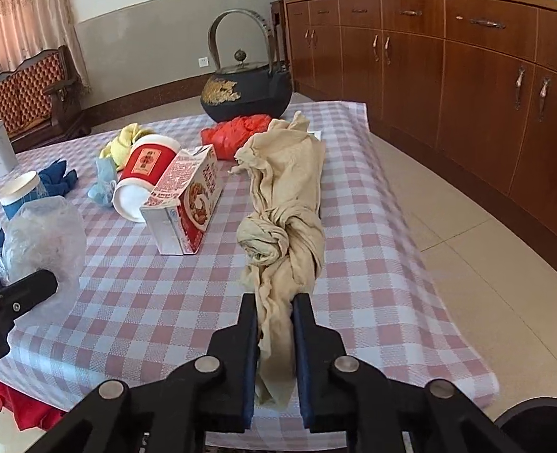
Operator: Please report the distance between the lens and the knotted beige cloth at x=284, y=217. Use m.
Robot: 0.143
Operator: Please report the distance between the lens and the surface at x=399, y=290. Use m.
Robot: 0.198
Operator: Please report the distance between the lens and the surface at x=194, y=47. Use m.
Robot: 2.329
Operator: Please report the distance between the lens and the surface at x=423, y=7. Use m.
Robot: 0.859
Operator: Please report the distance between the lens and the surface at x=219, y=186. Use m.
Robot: 0.320
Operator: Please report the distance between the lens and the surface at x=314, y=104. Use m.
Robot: 0.543
